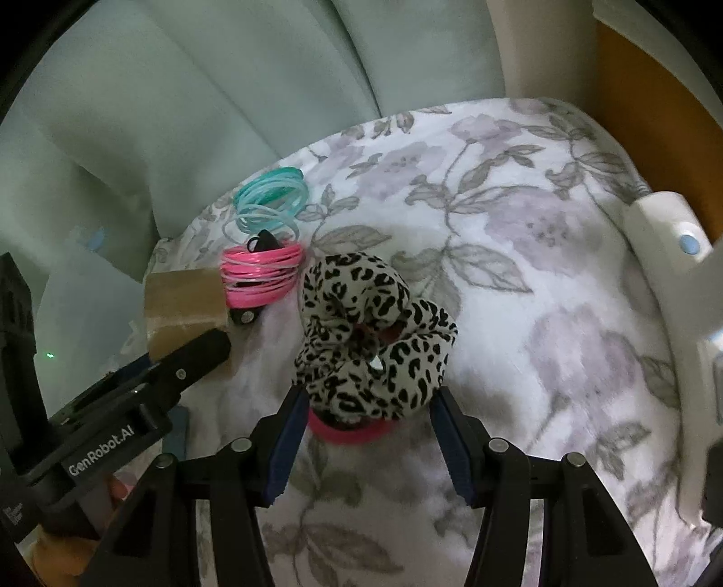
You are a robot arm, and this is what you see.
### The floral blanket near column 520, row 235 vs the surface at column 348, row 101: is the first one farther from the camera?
No

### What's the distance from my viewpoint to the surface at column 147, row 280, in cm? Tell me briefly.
The z-distance from the camera to the surface at column 147, row 280 is 14.0 cm.

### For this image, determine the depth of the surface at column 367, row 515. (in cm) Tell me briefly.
The surface at column 367, row 515 is at a depth of 11.7 cm.

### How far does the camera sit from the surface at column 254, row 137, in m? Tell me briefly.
In this image, the depth of the surface at column 254, row 137 is roughly 0.233 m.

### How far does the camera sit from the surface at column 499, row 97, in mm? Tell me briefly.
The depth of the surface at column 499, row 97 is 180 mm.

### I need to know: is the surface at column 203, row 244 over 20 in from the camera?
No

